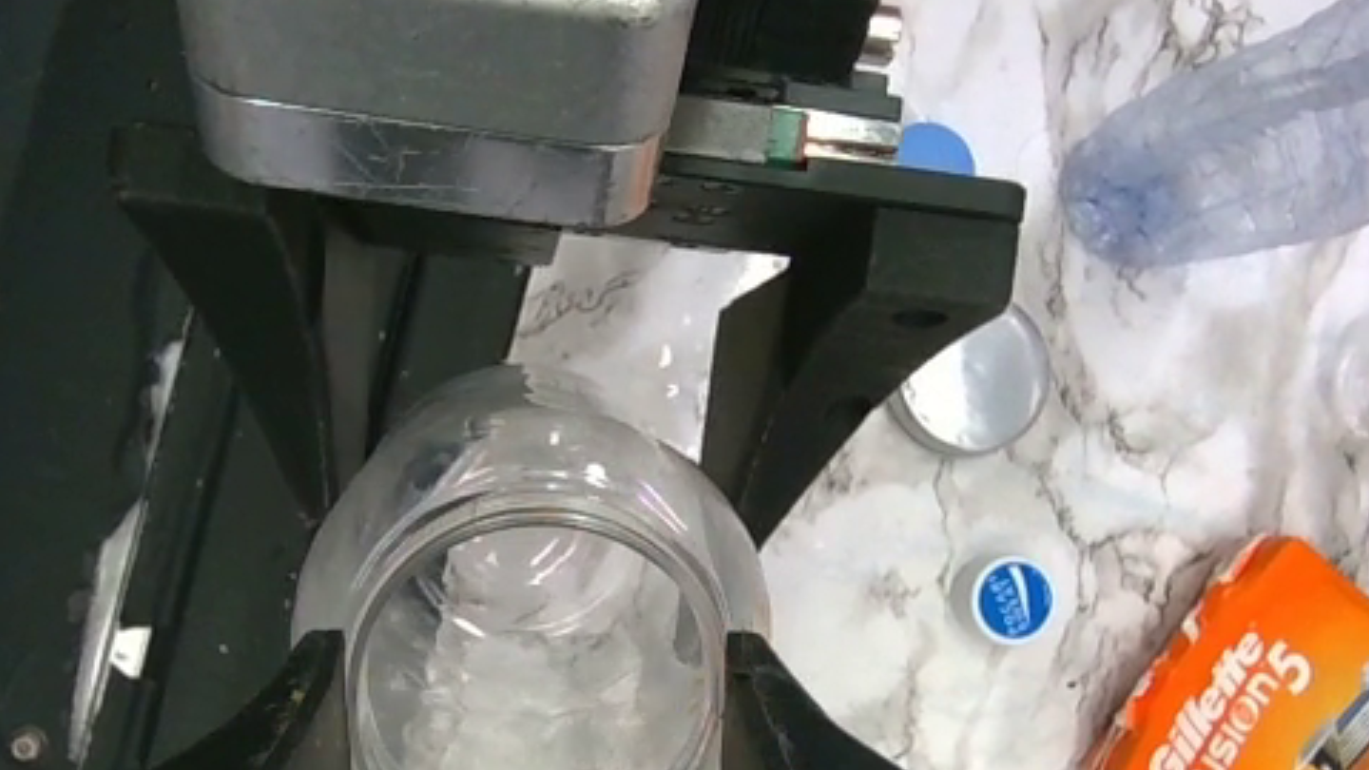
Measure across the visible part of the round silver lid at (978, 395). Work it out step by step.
Physical size ≈ 5.3 cm
Opposite edges: (915, 438), (1046, 351)
Size in the image = √((1046 − 915)² + (438 − 351)²) = 157 px
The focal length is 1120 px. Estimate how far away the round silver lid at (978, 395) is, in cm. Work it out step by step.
Depth = focal length × physical size ÷ size in the image = 1120 × 5.3 ÷ 157 = 37.8 cm
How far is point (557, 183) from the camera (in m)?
0.10
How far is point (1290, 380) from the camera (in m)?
0.38
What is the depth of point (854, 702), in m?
0.37
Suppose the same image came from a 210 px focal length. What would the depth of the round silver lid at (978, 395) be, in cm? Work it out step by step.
Depth = focal length × physical size ÷ size in the image = 210 × 5.3 ÷ 157 = 7.1 cm
